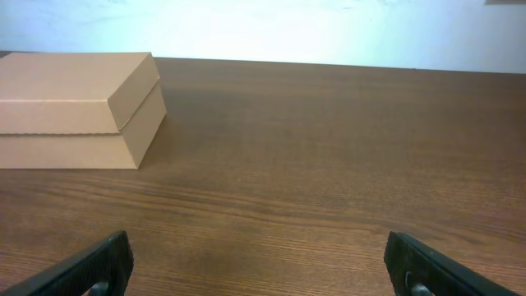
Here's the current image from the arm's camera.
Along the gripper's forward direction, how far do the fingertips have left to the box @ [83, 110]? No need to be exact. Say it as you would aloud. Answer: Nineteen centimetres
how far sideways is the box from the tool tip
No need to be exact. Say it as you would aloud. Answer: Nineteen centimetres left
